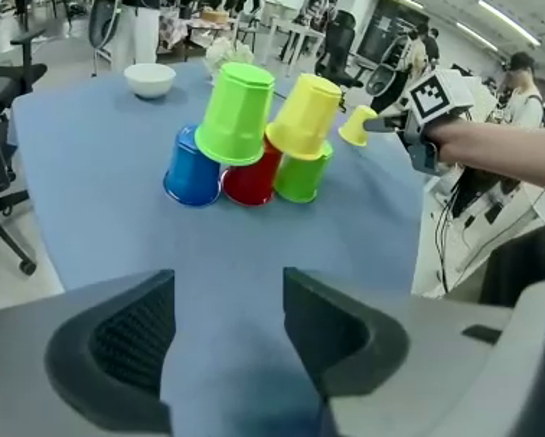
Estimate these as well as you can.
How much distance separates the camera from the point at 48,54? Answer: 129.8cm
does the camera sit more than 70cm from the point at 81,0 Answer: yep
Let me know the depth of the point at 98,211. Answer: 19.3cm
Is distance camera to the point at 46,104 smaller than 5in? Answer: nope
